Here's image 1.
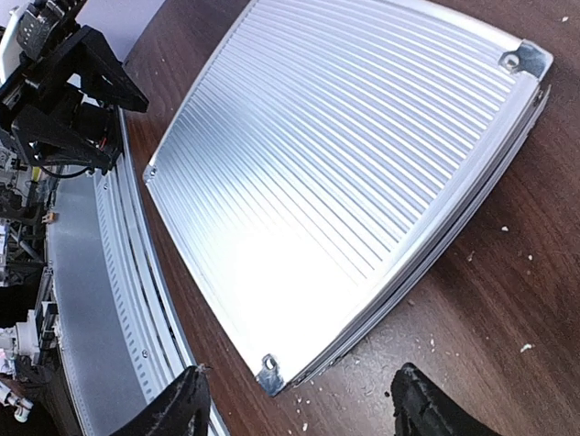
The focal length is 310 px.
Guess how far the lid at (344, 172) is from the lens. Roughly 133mm
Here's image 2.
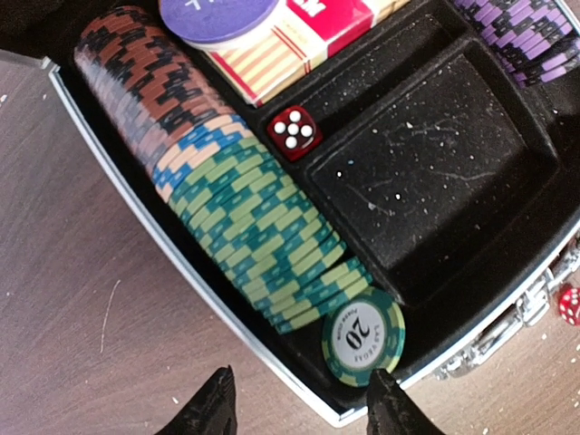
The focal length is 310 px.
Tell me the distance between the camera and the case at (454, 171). Roughly 119mm
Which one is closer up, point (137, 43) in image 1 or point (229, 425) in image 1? Point (229, 425) in image 1
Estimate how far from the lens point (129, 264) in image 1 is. Roughly 368mm
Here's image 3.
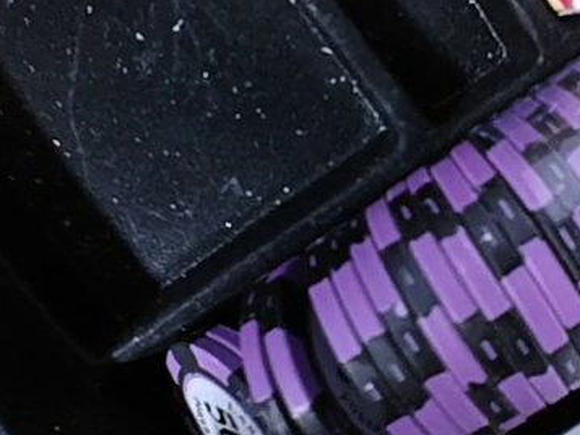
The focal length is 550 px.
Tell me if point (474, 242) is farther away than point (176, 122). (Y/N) N
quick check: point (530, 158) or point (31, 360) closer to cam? Point (530, 158)
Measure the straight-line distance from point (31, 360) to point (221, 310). Roughly 36mm
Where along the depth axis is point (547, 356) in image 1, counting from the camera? Roughly 115mm
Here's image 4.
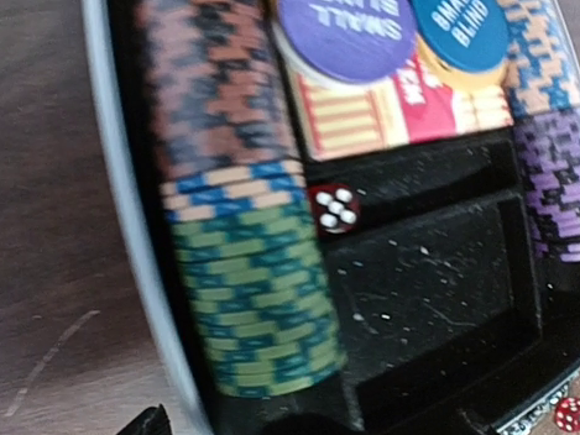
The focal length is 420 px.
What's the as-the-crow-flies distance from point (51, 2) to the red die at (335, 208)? Roughly 130mm
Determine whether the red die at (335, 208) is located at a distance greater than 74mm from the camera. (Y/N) Y
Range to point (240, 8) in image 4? Roughly 102mm
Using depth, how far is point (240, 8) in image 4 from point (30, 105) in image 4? Roughly 81mm
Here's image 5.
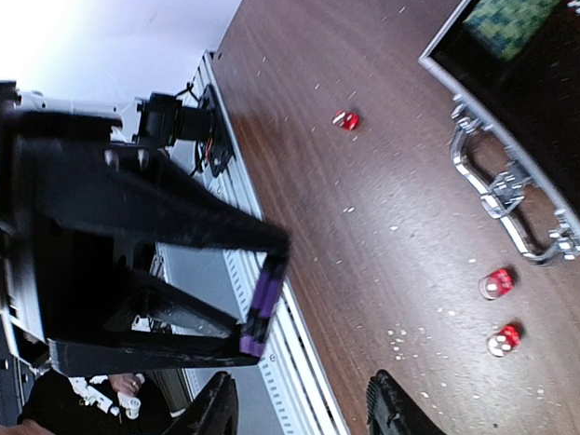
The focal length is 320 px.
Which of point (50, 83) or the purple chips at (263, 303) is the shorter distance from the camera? The purple chips at (263, 303)
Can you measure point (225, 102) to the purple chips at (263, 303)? Roughly 491mm
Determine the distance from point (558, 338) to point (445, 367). Roughly 90mm
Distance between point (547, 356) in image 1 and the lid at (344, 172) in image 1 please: Roughly 149mm
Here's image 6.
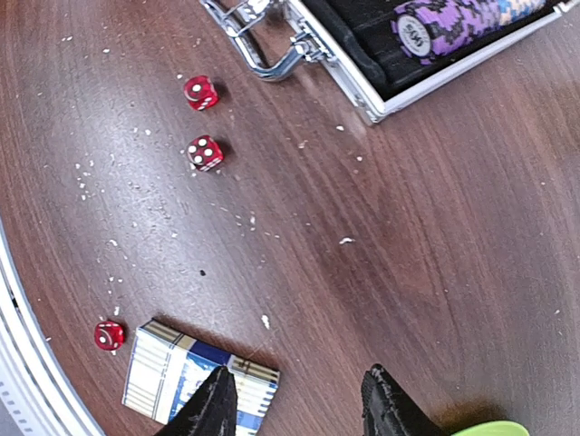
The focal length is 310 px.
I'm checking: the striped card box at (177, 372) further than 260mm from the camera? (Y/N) N
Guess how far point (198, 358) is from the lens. Roughly 160mm
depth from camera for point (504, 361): Roughly 179mm
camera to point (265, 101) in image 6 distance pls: Roughly 178mm
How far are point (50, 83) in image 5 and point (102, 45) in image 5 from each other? Roughly 154mm
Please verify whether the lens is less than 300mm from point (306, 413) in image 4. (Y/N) Y
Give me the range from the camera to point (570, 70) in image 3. Roughly 65mm
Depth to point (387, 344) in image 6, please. Roughly 179mm
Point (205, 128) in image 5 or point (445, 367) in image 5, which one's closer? Point (445, 367) in image 5
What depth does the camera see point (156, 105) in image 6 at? Roughly 178mm
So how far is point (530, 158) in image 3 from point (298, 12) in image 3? Roughly 46mm
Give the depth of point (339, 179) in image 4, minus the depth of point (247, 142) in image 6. -35mm
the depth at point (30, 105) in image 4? Roughly 122mm
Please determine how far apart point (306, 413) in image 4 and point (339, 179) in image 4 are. Roughly 83mm
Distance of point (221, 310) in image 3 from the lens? Roughly 90mm
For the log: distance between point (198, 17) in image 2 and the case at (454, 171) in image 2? Roughly 119mm
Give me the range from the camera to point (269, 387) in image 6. Roughly 160mm
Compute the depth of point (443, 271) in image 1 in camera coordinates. Roughly 159mm
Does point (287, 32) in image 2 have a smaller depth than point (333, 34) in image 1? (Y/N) Y
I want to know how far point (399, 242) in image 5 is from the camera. Roughly 242mm
